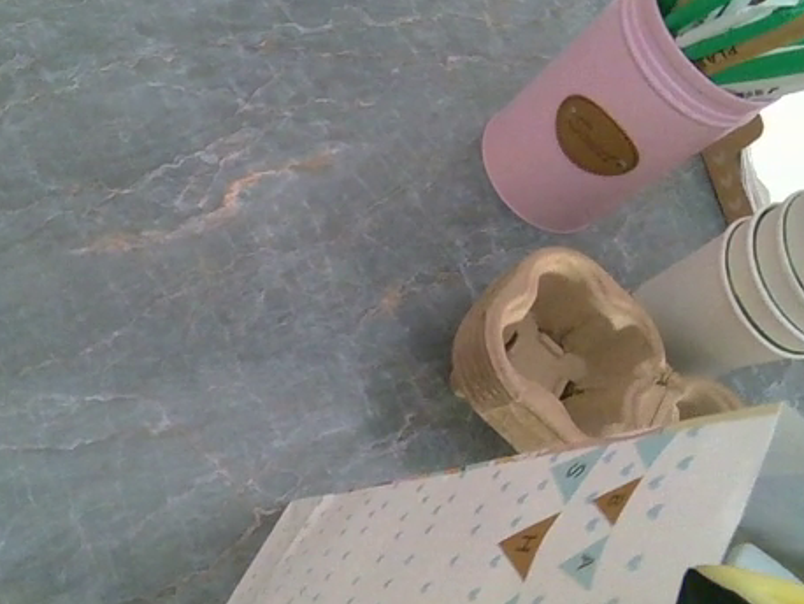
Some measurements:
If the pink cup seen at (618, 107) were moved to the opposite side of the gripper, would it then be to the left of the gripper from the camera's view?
yes

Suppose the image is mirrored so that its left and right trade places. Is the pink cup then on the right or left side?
left

